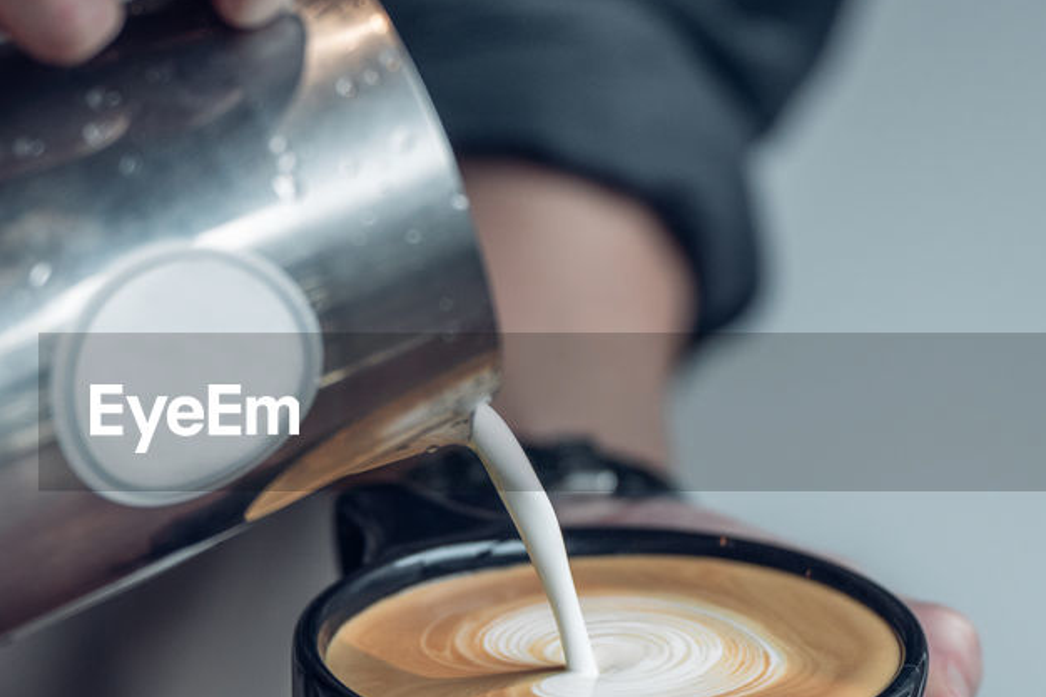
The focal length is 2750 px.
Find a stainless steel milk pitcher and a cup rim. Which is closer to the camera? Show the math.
Stainless steel milk pitcher: pixel (86, 306), depth ≈ 38.7 cm
Cup rim: pixel (610, 544), depth ≈ 49.9 cm
Depths: 38.7 < 49.9
Closer: stainless steel milk pitcher
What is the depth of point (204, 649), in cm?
56.0
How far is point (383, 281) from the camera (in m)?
0.399
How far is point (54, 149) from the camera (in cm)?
38.8
